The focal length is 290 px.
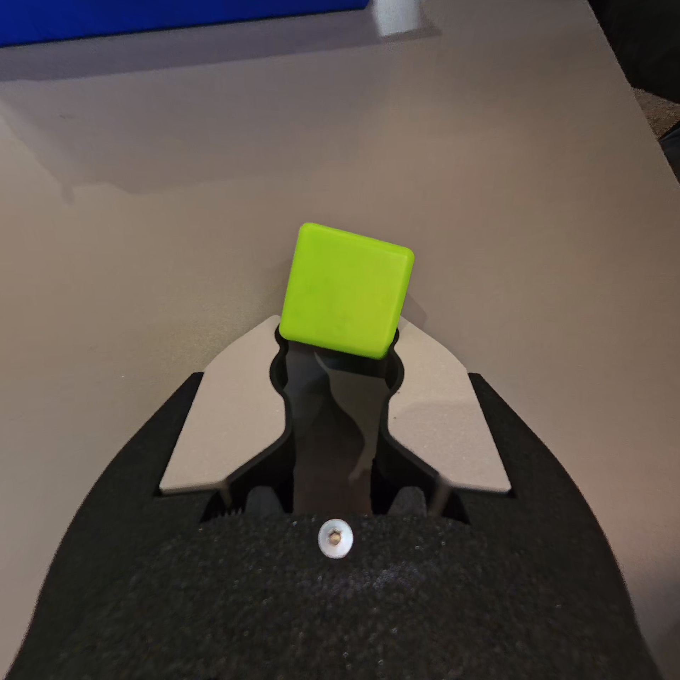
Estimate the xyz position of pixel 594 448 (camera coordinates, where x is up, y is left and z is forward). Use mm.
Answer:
(-52, -121, 136)

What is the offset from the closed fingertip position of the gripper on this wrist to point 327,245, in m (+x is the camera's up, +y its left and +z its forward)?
(0.023, 0.003, -0.045)

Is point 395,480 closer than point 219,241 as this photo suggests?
Yes

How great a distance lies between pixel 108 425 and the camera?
133 millimetres

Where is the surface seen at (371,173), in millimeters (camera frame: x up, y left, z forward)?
(97, -18, 165)

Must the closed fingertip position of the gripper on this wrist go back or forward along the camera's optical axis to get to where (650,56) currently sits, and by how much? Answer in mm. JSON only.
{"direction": "forward", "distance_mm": 51}

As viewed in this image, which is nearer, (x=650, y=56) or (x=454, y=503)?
(x=454, y=503)

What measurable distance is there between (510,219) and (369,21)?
0.164m

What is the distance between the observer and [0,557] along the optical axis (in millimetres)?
121

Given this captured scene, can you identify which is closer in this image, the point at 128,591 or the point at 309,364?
the point at 128,591

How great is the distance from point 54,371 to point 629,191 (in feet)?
1.066

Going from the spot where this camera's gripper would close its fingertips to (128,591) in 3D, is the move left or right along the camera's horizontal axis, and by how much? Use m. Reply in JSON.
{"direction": "left", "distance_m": 0.031}

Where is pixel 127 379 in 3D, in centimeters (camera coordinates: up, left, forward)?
(-1.9, 10.3, 13.8)

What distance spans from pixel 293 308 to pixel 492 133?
17.3 cm

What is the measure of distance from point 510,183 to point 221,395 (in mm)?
190

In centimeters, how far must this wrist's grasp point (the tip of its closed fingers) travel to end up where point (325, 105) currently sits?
13.7

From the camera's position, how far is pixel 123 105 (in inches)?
6.70

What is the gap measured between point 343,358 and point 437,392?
6.5cm

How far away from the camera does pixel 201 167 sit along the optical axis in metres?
0.163

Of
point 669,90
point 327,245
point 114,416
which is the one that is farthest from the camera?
point 669,90

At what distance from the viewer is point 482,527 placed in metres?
0.054

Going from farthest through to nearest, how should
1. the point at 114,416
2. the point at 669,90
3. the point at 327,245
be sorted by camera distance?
the point at 669,90 > the point at 114,416 > the point at 327,245

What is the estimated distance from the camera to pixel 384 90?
17.7 cm

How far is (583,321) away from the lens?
14.9 cm

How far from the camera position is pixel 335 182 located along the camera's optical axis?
0.535ft

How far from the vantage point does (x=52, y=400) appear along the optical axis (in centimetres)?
13.5

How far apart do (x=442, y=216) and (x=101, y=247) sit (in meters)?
0.186
